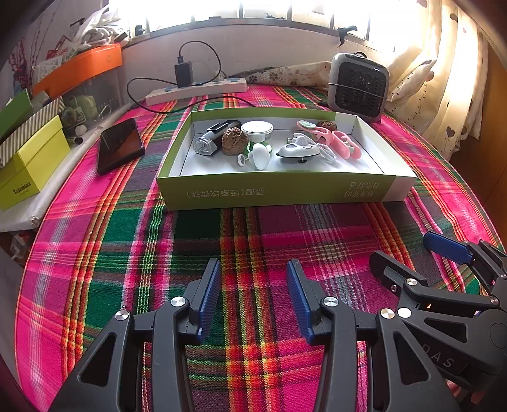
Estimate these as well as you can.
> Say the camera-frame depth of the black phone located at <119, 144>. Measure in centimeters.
23.1 cm
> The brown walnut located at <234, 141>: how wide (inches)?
1.1 in
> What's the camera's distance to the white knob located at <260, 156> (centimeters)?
17.8 cm
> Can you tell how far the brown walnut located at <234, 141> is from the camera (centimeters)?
19.1 cm
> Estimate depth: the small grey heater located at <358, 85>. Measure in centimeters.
26.3 cm
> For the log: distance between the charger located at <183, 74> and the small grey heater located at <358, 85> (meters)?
0.391 m
